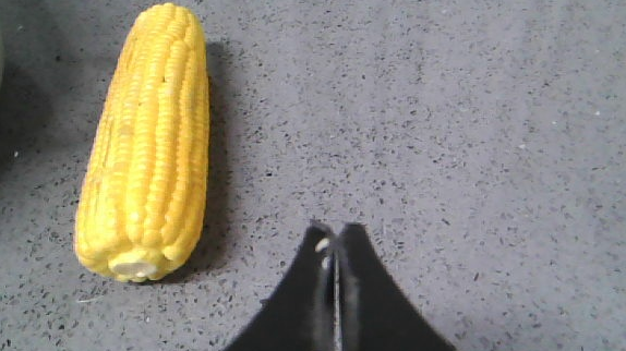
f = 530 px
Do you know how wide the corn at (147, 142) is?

It's about 5 cm across.

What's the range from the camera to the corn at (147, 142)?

Approximately 23 cm.

